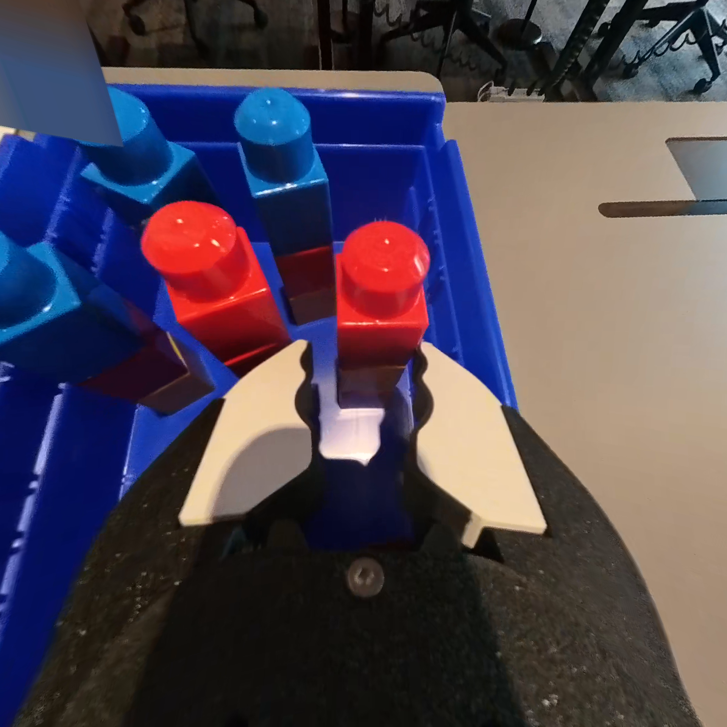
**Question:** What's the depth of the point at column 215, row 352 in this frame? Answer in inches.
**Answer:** about 4.9 inches

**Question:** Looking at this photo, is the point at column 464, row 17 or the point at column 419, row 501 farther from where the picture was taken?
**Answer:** the point at column 464, row 17

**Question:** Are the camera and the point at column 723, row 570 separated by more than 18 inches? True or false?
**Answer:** false

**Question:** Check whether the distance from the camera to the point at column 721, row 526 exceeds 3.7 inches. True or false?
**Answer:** true

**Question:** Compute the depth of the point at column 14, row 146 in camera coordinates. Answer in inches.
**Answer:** about 5.5 inches

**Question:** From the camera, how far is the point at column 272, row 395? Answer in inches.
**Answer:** about 3.6 inches

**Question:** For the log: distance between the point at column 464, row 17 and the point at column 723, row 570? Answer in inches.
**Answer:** about 85.4 inches

